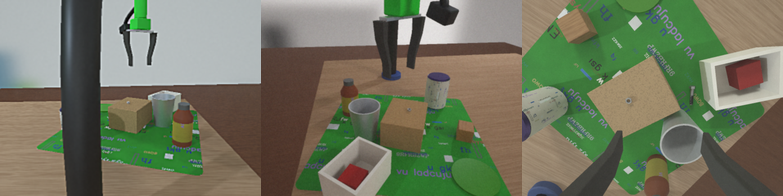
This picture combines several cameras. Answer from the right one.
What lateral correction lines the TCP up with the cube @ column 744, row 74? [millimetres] right 154 millimetres
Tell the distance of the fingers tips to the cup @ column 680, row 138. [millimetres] 193 millimetres
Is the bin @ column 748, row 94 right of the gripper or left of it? right
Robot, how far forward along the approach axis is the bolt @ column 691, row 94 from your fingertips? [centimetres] 18.4 centimetres
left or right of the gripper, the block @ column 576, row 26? left
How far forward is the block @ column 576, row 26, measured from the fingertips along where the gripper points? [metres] 0.162 metres
